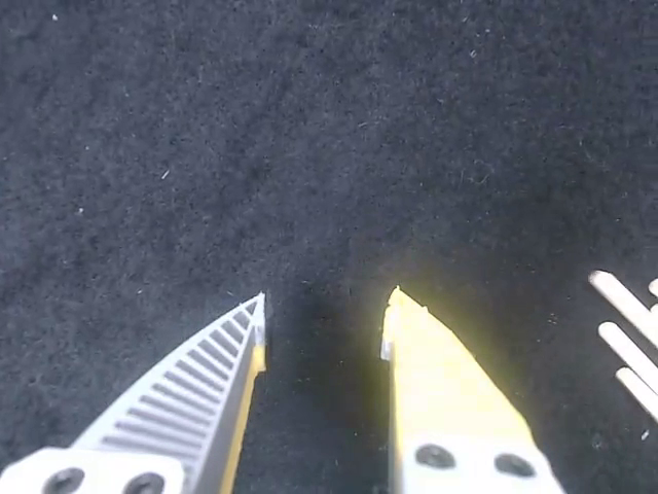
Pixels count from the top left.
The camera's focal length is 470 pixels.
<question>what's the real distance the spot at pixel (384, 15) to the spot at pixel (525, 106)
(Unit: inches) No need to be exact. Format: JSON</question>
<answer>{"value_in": 2}</answer>
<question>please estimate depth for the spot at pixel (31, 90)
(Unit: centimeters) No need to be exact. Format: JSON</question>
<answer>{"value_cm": 14}</answer>
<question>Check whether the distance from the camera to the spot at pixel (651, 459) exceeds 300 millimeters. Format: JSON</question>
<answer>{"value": false}</answer>
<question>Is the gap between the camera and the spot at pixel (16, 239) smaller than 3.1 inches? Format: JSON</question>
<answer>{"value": false}</answer>
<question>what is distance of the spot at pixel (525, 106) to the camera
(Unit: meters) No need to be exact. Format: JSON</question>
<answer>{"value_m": 0.15}</answer>
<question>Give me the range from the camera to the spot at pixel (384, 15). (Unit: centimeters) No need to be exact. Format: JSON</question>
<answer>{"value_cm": 15}</answer>
